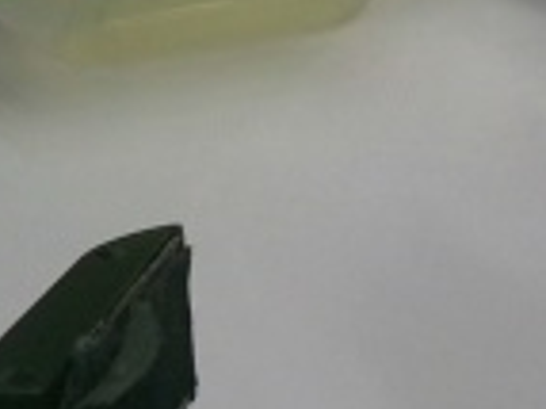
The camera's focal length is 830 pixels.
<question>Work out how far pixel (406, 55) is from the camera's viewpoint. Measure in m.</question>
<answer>0.258 m</answer>
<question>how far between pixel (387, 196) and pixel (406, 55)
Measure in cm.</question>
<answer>5.3 cm</answer>
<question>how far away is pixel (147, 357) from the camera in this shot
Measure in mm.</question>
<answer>87 mm</answer>
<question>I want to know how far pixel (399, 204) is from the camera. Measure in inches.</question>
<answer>9.0 in</answer>
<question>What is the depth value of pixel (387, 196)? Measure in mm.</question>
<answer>231 mm</answer>
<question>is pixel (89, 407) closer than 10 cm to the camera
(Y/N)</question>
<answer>Y</answer>
